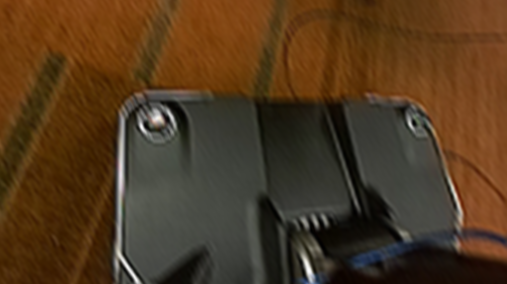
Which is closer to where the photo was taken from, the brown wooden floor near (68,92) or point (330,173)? point (330,173)
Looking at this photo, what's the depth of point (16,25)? 661 millimeters
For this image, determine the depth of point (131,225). 395 millimeters
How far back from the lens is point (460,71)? 1086 millimeters
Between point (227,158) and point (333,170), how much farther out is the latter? 80 millimeters
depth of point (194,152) 437 millimeters
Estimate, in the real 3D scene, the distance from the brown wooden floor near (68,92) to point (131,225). 456 millimeters
